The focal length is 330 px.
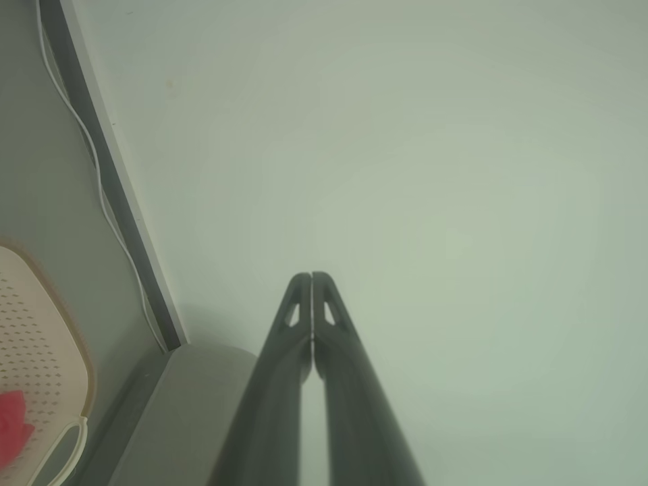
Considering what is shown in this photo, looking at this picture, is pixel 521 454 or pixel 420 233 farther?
pixel 521 454

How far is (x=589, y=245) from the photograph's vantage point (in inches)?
29.50

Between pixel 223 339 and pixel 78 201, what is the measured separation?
1.684 feet

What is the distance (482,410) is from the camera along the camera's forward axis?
102.3 cm

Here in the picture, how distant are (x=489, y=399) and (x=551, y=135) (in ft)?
2.57

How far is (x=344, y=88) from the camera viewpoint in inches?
24.58

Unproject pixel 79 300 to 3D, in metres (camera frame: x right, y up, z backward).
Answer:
(-0.484, -0.113, -0.630)

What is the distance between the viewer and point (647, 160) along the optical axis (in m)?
0.67

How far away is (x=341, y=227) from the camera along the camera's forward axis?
2.491ft

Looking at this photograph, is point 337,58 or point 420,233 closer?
point 337,58

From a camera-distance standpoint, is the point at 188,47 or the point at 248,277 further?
the point at 248,277

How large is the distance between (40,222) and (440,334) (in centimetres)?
92.4

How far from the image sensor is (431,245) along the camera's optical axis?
2.524ft

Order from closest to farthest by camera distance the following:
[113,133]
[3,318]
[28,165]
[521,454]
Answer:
1. [3,318]
2. [28,165]
3. [113,133]
4. [521,454]

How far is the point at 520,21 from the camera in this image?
56.7 cm

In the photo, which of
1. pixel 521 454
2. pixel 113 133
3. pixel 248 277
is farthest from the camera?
pixel 521 454

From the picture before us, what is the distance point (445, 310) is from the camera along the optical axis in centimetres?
85.3

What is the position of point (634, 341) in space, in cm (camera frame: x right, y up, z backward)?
(83.6, -26.5, -85.1)

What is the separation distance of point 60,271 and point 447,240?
796mm

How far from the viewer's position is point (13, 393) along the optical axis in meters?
0.40

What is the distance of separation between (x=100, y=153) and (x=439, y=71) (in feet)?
2.29

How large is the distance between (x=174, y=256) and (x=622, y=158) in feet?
3.34

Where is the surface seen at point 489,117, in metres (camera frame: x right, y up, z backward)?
(0.319, 0.243, -0.641)
